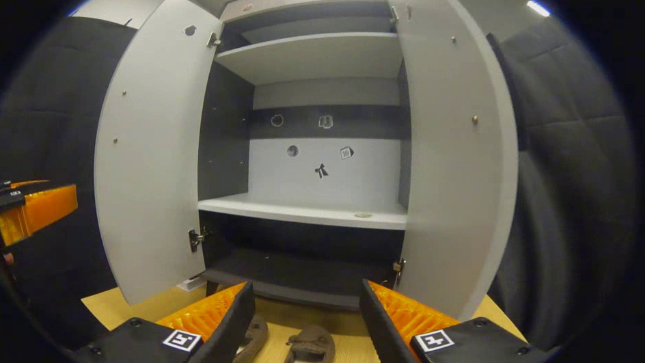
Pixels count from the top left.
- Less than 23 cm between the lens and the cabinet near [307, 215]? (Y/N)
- N.
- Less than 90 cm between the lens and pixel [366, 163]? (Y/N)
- Y.
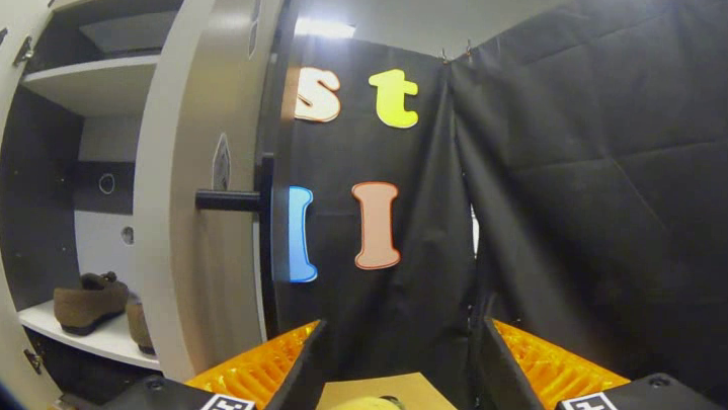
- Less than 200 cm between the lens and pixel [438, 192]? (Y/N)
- Y.
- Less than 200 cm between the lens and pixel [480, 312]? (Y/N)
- Y.
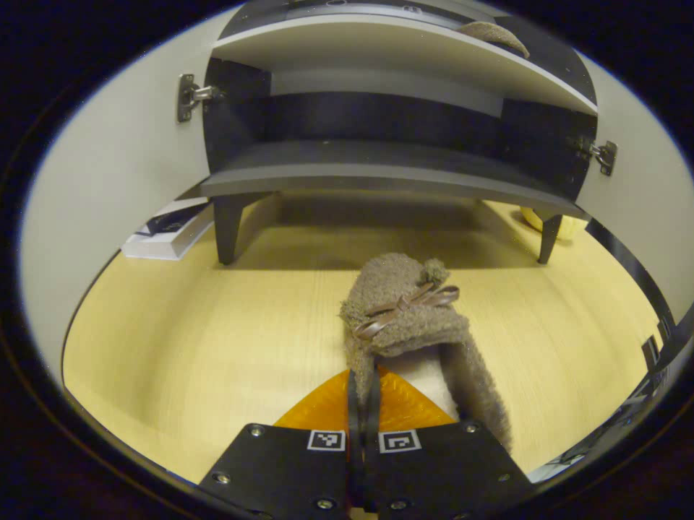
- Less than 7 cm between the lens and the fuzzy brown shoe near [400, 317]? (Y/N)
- N.
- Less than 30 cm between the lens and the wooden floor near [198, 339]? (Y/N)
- Y.
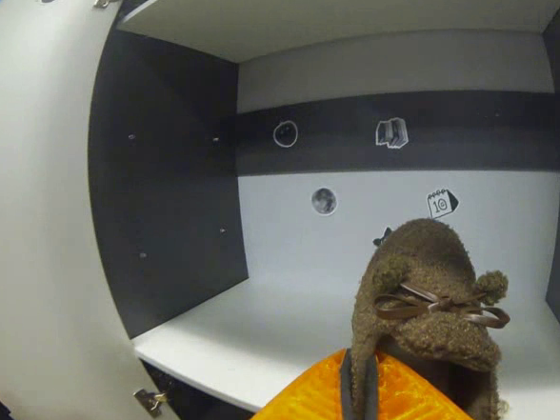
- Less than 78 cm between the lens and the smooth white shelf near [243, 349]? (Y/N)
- Y.
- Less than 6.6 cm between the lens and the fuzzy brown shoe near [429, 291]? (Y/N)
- N.
